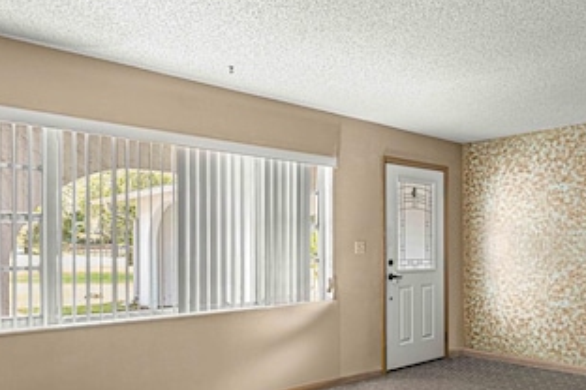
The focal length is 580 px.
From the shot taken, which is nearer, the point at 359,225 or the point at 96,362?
the point at 96,362

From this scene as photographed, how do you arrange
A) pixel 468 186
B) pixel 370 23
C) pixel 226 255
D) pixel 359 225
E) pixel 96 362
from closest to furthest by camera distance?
1. pixel 370 23
2. pixel 96 362
3. pixel 226 255
4. pixel 359 225
5. pixel 468 186

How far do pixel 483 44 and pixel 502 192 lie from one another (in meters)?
3.06

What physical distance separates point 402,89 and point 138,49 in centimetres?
189

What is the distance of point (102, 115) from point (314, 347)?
2541 mm

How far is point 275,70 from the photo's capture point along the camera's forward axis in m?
4.18

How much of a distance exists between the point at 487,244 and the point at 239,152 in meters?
3.15

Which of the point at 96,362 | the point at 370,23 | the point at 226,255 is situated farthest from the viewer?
the point at 226,255

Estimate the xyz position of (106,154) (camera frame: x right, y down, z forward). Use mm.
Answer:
(-1190, -243, 4056)

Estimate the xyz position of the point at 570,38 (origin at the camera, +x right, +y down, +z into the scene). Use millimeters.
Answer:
(1622, -913, 3283)

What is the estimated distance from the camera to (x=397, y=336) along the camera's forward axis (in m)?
5.76

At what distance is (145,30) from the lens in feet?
11.7

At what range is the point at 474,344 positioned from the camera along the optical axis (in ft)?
20.6

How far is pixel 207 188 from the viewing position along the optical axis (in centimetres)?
449

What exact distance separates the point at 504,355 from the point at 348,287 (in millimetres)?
2051

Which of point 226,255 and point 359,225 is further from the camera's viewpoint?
point 359,225

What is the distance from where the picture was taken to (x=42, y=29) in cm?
360

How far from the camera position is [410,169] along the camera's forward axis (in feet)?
19.9

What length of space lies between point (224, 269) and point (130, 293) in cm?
75

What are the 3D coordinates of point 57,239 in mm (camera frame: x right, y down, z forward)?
(-1422, 291, 3813)

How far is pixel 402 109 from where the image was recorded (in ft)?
16.9

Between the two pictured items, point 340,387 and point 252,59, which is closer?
point 252,59

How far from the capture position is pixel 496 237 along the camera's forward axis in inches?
242
